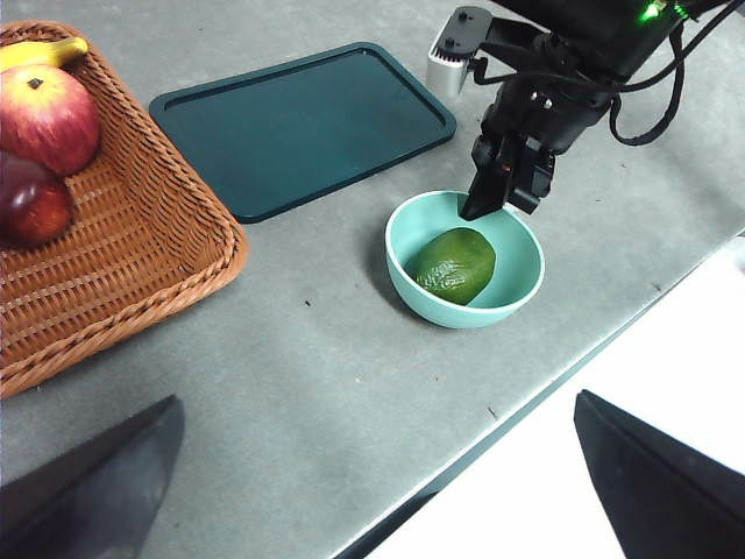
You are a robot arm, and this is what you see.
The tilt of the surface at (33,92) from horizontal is 10°.
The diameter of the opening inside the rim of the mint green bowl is 4.3in.
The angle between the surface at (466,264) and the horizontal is 7°.
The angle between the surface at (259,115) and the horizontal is 1°.
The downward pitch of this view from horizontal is 55°.
